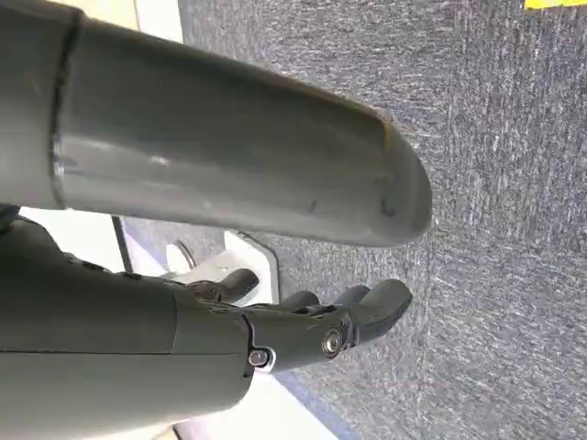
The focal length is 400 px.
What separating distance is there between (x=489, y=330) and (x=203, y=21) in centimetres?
104.0

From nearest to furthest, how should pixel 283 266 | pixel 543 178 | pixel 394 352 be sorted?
pixel 543 178 < pixel 394 352 < pixel 283 266

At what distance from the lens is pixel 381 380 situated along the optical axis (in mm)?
965

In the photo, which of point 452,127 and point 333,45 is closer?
point 452,127

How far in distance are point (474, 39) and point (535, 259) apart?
33.0cm

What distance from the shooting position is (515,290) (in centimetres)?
61.7

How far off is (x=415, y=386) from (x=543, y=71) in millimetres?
673

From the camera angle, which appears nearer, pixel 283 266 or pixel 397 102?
pixel 397 102

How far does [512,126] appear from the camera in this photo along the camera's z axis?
1.798ft

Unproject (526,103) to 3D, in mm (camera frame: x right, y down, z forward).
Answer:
(311, -156, 524)

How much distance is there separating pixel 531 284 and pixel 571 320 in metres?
0.07

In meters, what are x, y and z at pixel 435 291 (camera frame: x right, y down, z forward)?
(0.267, 0.134, 0.745)

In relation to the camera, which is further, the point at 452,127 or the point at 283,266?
the point at 283,266

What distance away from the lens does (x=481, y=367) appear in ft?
2.34

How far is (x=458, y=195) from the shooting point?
2.127 ft

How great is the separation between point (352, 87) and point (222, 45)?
0.48 meters

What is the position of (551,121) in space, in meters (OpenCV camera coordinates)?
(0.334, -0.128, 0.507)

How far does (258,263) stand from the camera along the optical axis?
1.24m

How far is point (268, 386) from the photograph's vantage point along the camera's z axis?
4.935 ft

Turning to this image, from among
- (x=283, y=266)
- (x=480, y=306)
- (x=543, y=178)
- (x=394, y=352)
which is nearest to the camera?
(x=543, y=178)

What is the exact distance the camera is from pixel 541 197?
54.5cm

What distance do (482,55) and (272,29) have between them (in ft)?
1.64

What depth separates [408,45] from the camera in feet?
2.09
